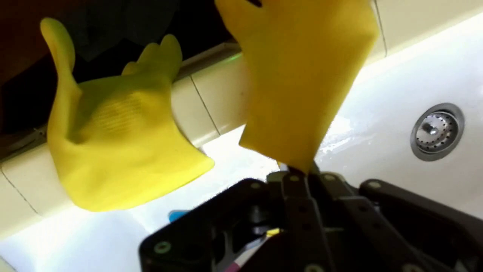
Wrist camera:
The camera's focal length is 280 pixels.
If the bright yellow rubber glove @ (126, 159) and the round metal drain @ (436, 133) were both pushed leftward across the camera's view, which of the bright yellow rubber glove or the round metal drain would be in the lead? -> the bright yellow rubber glove
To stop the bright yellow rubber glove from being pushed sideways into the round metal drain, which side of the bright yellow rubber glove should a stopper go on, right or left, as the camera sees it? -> right
